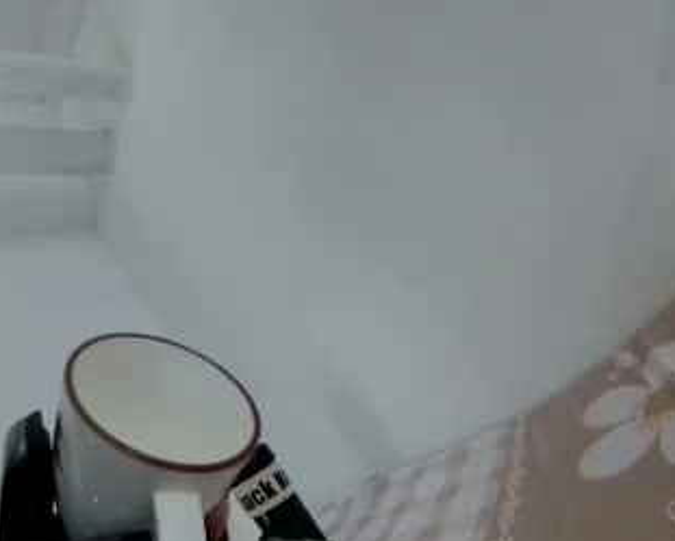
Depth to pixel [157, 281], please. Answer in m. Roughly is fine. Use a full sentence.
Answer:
In this image, the depth of pixel [157, 281] is roughly 0.80 meters.
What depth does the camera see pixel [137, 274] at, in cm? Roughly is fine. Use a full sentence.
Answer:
The distance from the camera to pixel [137, 274] is 84 centimeters.
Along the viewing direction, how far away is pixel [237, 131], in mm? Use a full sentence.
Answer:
Pixel [237, 131] has a depth from the camera of 634 millimeters.
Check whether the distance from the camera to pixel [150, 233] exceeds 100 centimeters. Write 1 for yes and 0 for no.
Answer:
0
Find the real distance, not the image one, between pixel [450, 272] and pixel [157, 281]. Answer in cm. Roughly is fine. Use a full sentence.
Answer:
A string stretched from pixel [450, 272] to pixel [157, 281] would measure 70 centimeters.
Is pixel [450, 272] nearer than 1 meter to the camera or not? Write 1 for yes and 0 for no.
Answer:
1
